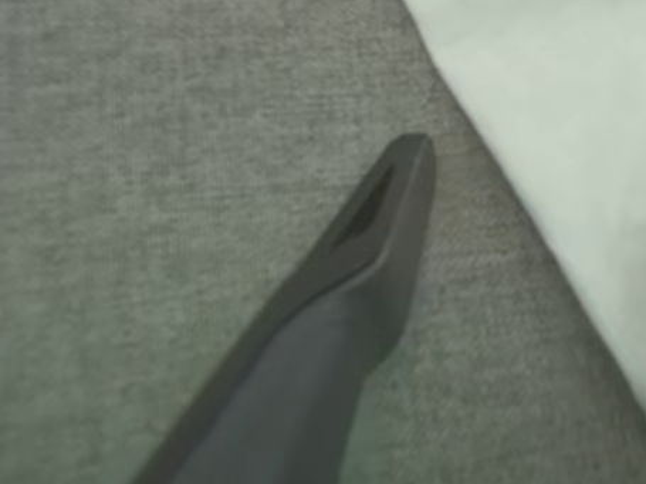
**Question:** Estimate the camera's range to the surface at x=457, y=154. No need to be exact.
**Answer:** 4 inches

**Question:** how far away is the surface at x=550, y=477 from the camera in this shot
No need to be exact.
**Answer:** 4 inches

**Question:** Say the depth of the surface at x=291, y=92. No need to be exact.
**Answer:** 4 inches

**Question:** How far from the camera would you say the surface at x=301, y=74 is? No need to be exact.
**Answer:** 4 inches

**Question:** The surface at x=114, y=154: more than 10 inches from the lens or not? (yes/no)
**Answer:** No

**Question:** How much distance separates the camera from the surface at x=543, y=355? No need to be exact.
**Answer:** 4 inches

